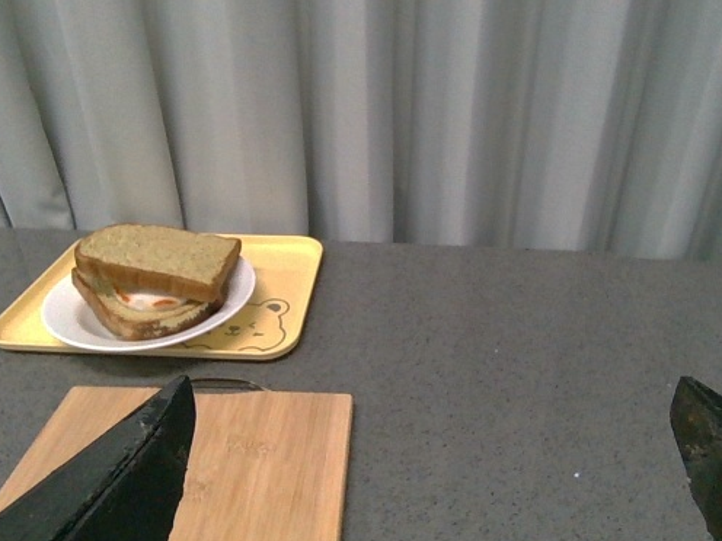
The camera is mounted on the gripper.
Estimate the camera's range to the point at (89, 477). (Unit: mm) Leave out the unit.
74
Tell me if the point at (219, 301) is nearer to the camera than 200 mm.
No
Give me the range from the camera to the point at (575, 67). (Unit: mm) Leave out the unit.
614
What's the depth to the point at (136, 479)? (Unit: mm) Leave out the unit.
80
The point at (92, 419) is less than 240 mm from camera, true?
No
Say how far the point at (40, 323) is from the point at (575, 67). (Unit: mm) Leave out the unit.
622
The point at (635, 531) is how far from the camera? (Unit: mm) Leave out the unit.
380
